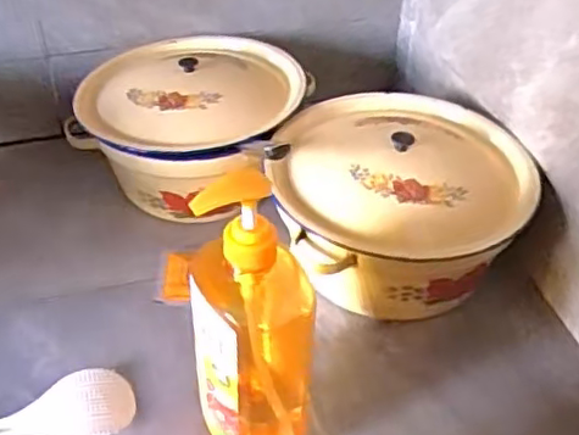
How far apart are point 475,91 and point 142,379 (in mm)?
446

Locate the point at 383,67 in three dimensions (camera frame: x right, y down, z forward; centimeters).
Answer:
(12.1, -19.3, 93.3)

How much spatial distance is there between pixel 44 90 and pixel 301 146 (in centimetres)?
33.1

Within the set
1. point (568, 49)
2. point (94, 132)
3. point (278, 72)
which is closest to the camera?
point (568, 49)

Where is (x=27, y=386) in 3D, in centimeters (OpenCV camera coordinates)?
(-23.1, 14.9, 63.6)

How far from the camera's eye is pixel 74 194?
82.8 cm

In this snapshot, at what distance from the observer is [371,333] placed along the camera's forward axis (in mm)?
695

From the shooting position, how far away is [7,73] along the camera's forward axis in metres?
0.814

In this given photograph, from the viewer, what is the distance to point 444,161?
2.213ft

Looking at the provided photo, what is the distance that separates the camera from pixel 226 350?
1.721 feet

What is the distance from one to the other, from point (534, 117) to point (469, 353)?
231 millimetres

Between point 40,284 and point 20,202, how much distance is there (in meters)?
0.145

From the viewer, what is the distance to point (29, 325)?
26.45 inches

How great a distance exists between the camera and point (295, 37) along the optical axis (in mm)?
888

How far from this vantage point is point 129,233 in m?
0.784

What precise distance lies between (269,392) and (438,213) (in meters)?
0.211

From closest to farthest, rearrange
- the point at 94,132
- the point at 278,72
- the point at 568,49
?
1. the point at 568,49
2. the point at 94,132
3. the point at 278,72

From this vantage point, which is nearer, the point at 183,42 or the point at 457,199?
the point at 457,199

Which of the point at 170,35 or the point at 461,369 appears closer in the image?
the point at 461,369

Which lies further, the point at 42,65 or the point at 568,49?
the point at 42,65

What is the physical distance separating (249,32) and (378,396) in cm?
45.5

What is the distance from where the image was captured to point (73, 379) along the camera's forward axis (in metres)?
0.630

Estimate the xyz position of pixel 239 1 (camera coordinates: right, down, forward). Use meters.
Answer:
(-0.059, -0.253, 0.838)
